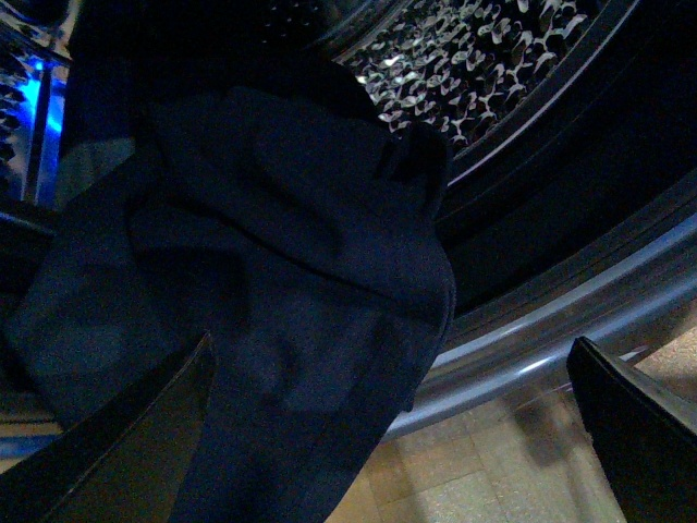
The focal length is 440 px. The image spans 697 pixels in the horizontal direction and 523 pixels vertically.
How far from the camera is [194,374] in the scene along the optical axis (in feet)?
0.289

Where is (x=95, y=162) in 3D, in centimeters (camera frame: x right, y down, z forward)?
(-18.7, -7.8, 31.9)

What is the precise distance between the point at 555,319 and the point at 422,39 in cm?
37.2

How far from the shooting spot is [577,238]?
0.223 m

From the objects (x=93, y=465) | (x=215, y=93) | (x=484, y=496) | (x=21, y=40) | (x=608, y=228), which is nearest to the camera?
(x=93, y=465)

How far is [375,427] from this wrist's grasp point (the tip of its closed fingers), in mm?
92

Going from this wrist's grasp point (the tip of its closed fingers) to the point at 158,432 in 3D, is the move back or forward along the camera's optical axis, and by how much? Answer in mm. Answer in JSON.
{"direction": "back", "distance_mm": 25}

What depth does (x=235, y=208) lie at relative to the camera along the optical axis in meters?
0.223

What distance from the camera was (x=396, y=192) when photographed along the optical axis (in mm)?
243

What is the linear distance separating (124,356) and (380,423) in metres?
0.105

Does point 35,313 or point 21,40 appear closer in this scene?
point 35,313

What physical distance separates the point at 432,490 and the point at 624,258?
401 millimetres

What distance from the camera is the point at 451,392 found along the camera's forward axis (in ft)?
0.705

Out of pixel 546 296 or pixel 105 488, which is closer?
pixel 105 488

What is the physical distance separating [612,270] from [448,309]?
7.6cm

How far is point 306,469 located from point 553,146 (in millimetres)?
242

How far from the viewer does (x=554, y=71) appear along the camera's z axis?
0.983 ft

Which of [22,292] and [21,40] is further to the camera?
[21,40]

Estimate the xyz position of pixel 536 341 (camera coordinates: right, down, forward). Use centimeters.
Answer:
(9.1, 3.6, 20.9)

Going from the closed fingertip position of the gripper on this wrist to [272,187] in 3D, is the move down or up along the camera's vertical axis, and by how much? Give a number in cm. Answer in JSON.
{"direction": "up", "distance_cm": 5.9}

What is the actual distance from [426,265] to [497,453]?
0.410 m

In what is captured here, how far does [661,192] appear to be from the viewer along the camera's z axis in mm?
184

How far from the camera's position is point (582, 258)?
205mm

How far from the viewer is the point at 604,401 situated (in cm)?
8.6

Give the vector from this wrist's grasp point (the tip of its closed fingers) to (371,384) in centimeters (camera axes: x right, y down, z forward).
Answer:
(0.0, 3.2, 8.5)

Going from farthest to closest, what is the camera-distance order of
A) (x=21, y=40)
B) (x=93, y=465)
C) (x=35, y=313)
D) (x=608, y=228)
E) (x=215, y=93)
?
(x=21, y=40)
(x=215, y=93)
(x=608, y=228)
(x=35, y=313)
(x=93, y=465)

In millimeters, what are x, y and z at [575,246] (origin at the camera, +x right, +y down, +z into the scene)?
(116, -11, 220)
